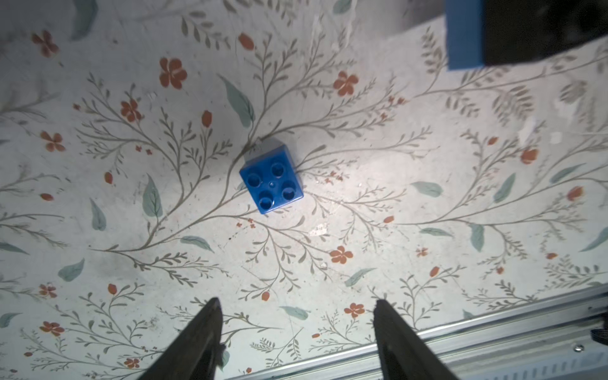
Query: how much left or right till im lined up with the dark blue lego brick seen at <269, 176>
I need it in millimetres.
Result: 22 mm to the left.
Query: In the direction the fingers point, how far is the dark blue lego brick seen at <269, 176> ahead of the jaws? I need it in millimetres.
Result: About 59 mm.
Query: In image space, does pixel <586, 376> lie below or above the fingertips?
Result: Below.
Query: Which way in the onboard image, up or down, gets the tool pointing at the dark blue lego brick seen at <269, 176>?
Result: Up.
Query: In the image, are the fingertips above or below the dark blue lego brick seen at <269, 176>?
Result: Below.
